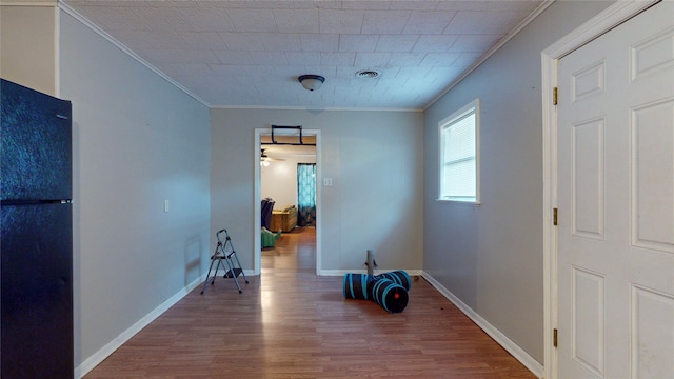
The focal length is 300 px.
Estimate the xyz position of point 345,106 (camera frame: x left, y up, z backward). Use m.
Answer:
(-0.13, 1.18, -4.32)

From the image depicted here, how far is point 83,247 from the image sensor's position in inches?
81.0

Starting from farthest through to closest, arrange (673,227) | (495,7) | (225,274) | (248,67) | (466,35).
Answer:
(225,274) → (248,67) → (466,35) → (495,7) → (673,227)

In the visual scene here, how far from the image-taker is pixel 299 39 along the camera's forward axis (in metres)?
2.36

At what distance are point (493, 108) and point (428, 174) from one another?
68.9 inches

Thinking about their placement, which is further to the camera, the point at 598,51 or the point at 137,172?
the point at 137,172

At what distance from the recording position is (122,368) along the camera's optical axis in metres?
2.12

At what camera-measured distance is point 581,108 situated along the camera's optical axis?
1.69 metres

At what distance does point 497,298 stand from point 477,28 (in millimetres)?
2121

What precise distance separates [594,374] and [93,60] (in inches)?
147

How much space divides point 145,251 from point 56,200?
4.12ft

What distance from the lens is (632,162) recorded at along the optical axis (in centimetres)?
142

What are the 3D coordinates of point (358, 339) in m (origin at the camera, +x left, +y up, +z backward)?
(-0.18, -1.26, -2.53)

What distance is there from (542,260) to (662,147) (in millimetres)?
931

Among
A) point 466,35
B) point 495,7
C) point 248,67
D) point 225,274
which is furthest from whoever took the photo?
point 225,274

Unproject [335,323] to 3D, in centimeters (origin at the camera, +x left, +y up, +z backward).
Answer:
(1, -126, -282)

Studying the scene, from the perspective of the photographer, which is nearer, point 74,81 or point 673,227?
point 673,227

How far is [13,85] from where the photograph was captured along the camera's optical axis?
1377 mm

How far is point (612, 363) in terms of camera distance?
1.53m

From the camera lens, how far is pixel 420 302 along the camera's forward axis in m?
3.36

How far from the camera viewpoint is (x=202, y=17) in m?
2.06

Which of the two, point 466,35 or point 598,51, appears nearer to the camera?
point 598,51

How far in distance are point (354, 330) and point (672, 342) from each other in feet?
6.57
